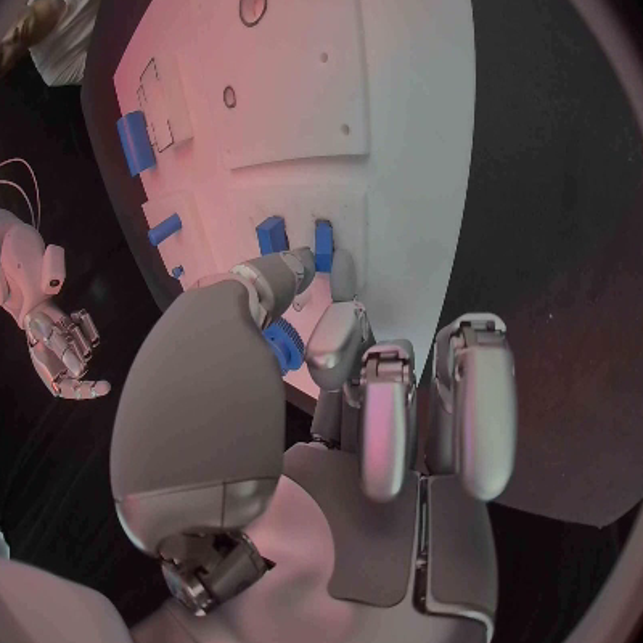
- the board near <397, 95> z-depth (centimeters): 8
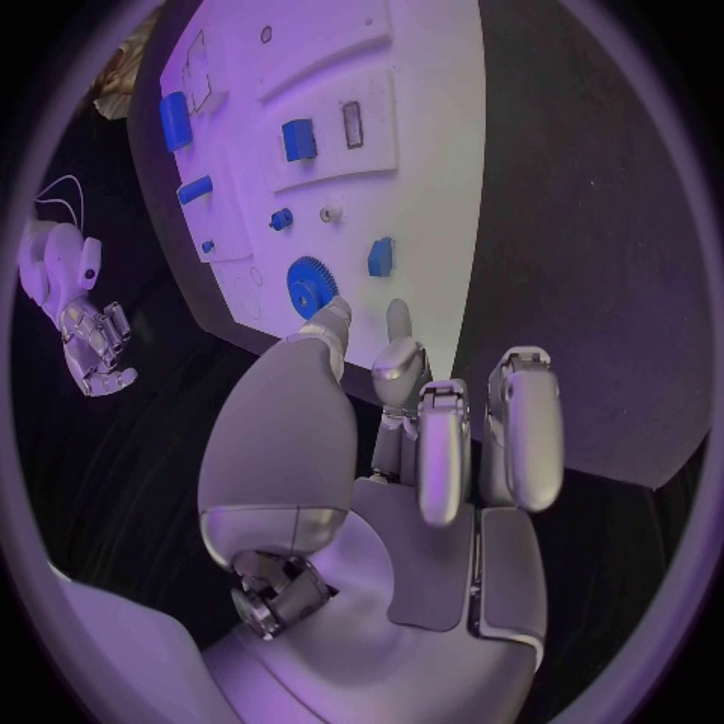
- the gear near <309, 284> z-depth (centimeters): 19
